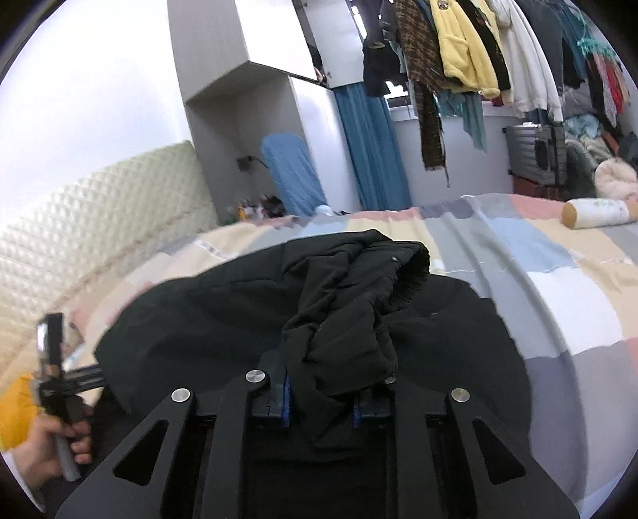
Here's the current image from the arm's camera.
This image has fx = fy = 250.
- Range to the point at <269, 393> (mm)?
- ~73 mm
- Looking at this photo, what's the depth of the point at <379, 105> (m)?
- ~1.542 m
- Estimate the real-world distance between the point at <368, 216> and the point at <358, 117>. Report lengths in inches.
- ~54.0 in
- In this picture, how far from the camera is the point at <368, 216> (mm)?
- ~707 mm
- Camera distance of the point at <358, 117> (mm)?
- ~1629 mm
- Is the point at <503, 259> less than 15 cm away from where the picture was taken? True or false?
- false
